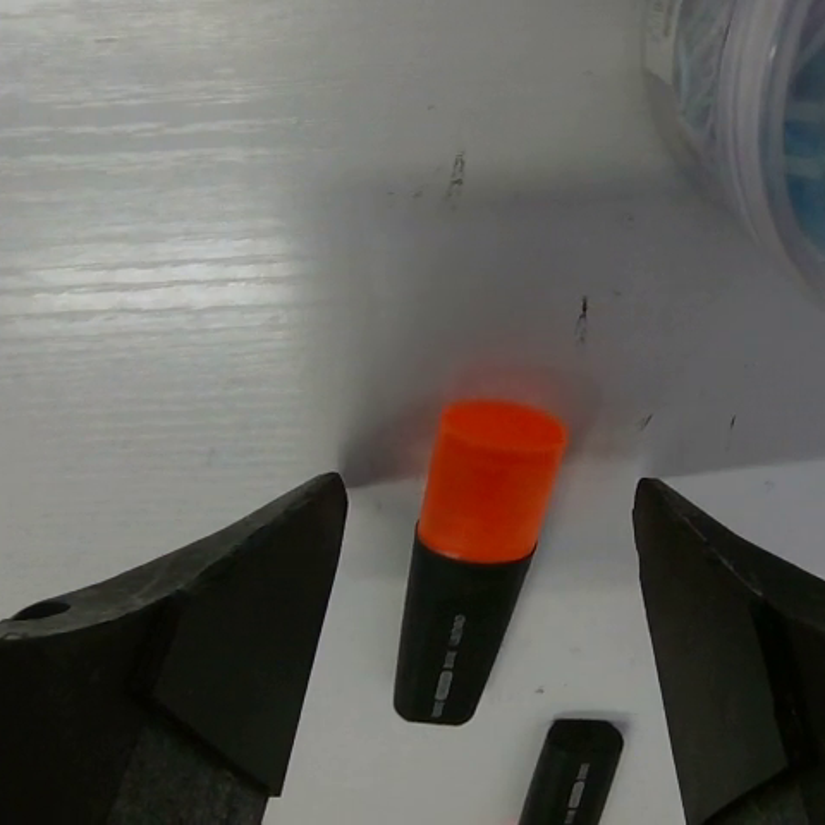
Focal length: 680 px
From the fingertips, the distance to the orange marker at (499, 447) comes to 0.019 metres.
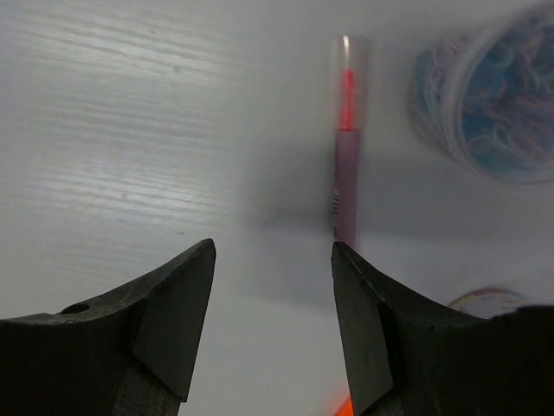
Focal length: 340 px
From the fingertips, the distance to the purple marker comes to 0.094 metres.
